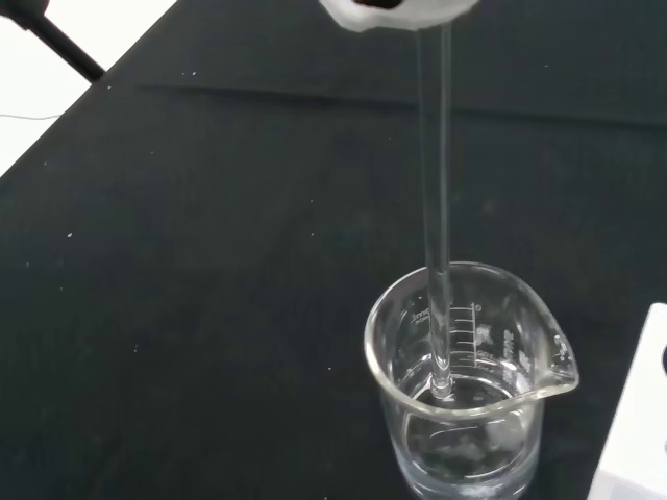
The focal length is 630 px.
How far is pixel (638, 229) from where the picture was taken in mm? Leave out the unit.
366
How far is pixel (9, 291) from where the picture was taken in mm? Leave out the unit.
426
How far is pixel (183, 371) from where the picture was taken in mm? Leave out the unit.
358
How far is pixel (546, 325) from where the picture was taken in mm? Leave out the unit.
229
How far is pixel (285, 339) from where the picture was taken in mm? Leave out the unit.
360
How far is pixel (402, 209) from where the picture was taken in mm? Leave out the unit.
410
